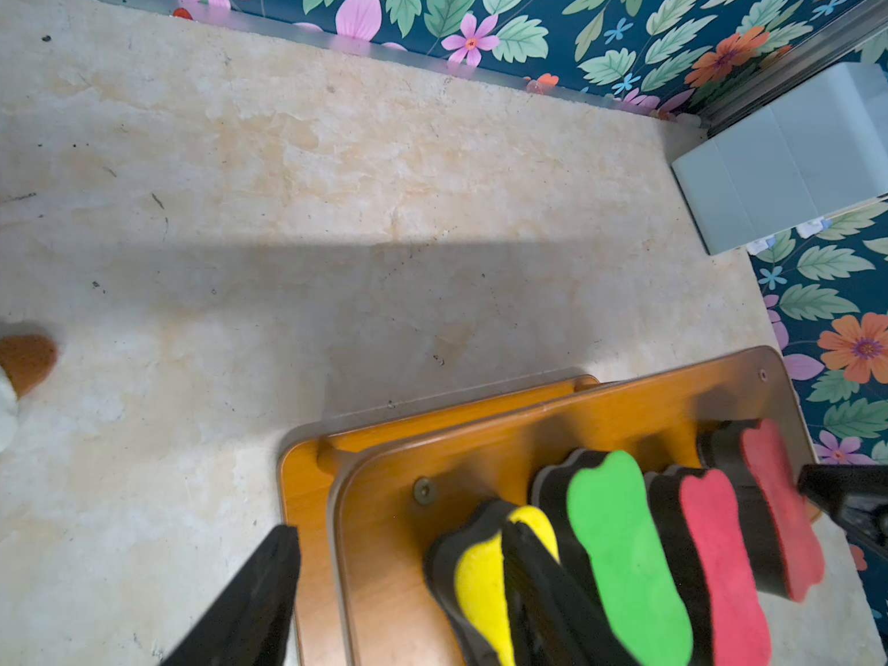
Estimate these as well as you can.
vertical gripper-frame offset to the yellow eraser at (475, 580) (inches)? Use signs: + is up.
-0.8
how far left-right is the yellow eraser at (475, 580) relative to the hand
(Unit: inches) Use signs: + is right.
0.8
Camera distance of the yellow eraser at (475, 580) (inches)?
4.3
